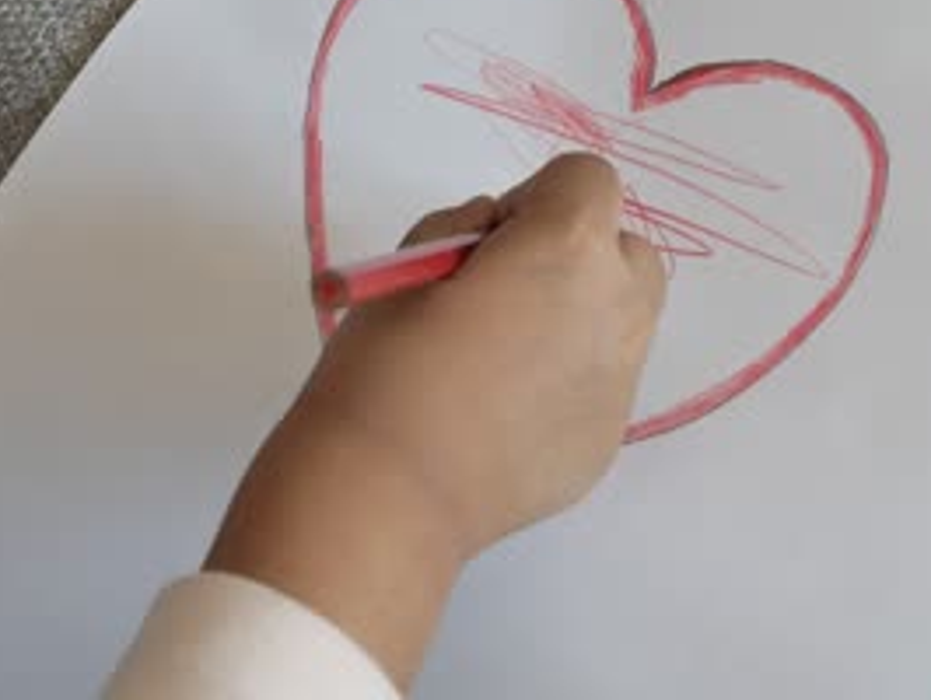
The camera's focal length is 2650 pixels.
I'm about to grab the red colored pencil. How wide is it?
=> 0.7cm.
